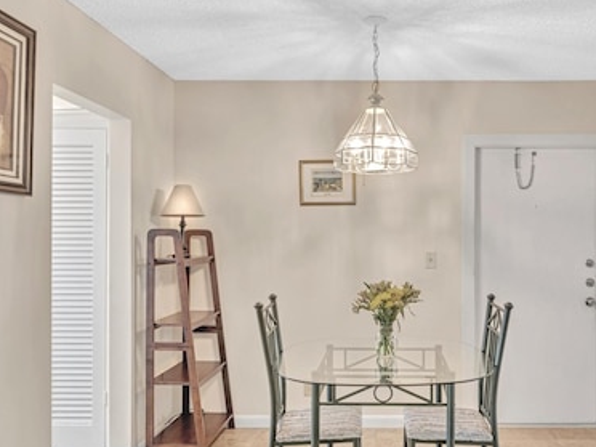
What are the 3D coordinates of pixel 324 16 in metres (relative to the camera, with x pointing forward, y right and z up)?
(3.20, 0.13, 0.99)

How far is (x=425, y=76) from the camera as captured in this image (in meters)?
4.24

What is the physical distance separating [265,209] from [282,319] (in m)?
0.76

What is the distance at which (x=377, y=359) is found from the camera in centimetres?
311

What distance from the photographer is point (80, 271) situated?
403cm

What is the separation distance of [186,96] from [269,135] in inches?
24.4

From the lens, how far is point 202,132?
15.0 ft

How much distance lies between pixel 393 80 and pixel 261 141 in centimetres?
97

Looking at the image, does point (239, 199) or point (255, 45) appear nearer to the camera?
point (255, 45)

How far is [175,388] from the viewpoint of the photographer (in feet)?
14.6

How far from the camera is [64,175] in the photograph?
4038 mm

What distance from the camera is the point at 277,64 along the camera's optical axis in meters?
4.09

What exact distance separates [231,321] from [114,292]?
0.92 meters

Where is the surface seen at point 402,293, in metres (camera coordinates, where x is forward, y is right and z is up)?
(2.92, 0.47, -0.32)

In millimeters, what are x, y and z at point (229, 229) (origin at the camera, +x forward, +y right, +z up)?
(4512, -449, -47)

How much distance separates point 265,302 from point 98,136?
58.4 inches

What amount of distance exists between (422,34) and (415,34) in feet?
0.11

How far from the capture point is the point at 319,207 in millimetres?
4455

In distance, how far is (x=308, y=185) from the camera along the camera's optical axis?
4461 millimetres

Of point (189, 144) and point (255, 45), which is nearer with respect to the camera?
point (255, 45)
